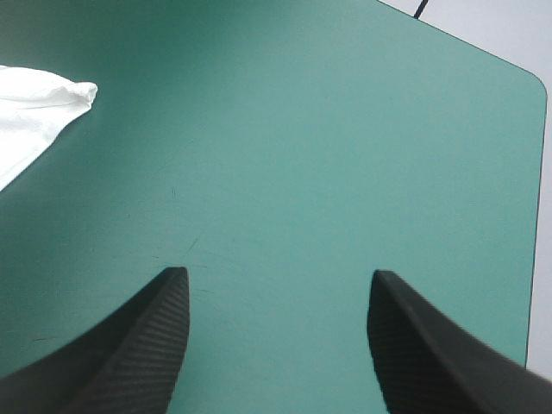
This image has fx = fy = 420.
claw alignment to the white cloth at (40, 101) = 22.7 centimeters left; 0.4 centimeters up.
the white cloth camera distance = 41.2 centimeters.
